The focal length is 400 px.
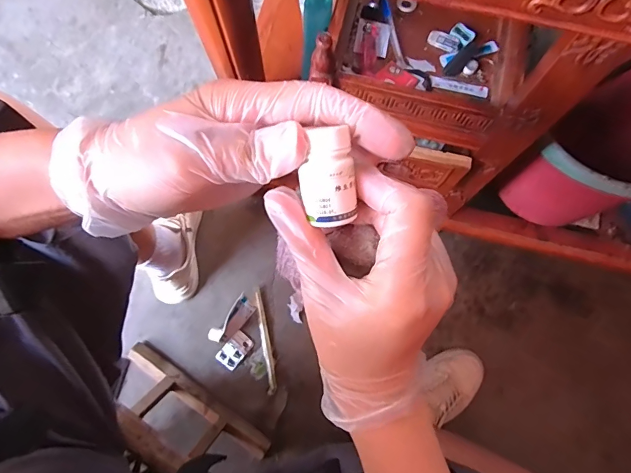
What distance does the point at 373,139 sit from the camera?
18.1 centimetres

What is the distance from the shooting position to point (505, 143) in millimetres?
492

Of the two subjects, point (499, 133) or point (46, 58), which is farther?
point (46, 58)

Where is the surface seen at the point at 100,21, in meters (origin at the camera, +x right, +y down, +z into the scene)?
(-0.554, -0.555, 1.047)

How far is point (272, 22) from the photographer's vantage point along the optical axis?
2.379ft

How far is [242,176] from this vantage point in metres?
0.194

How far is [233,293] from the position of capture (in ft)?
2.745

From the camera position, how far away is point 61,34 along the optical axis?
1.036 metres

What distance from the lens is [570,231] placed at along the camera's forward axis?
0.802 metres

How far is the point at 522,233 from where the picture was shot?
781 mm

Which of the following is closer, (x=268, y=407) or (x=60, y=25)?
(x=268, y=407)

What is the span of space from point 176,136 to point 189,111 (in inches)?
0.57

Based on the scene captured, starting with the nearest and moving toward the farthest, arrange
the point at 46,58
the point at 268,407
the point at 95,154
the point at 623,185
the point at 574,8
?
the point at 95,154
the point at 574,8
the point at 623,185
the point at 268,407
the point at 46,58

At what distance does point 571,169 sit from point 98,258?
2.043ft

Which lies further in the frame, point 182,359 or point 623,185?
point 182,359

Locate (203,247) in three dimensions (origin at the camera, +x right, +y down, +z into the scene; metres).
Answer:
(-0.245, 0.024, 0.889)

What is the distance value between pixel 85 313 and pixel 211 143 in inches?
15.02

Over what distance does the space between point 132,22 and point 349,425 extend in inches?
44.99

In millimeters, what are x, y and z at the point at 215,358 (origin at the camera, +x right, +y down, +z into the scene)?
(-202, 248, 822)

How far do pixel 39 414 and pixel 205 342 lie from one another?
407 millimetres

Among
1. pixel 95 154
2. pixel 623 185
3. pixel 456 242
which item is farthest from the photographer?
pixel 456 242

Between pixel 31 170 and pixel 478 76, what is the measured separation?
52.2cm

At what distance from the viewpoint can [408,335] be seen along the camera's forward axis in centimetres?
19.2
